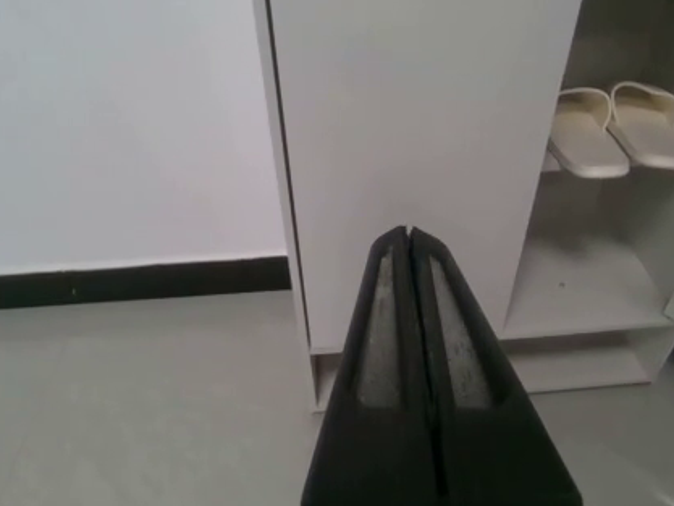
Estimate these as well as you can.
Is point x=385, y=133 less than 1000 millimetres from the camera? True or false?
True.
What depth would a depth sensor at the camera report for point x=28, y=382? Answer in mm. A rough figure will do.
869
between point x=488, y=175 and point x=440, y=52 which is further from camera
point x=488, y=175
What depth does the camera see point x=505, y=312 at? Answer in mm. A rough figure will do.
698
Report the depth value at point x=577, y=159. Answer in mm. A rough figure will do.
604
Give me the depth of point x=639, y=501. Answer in mm. A rough figure will do.
713
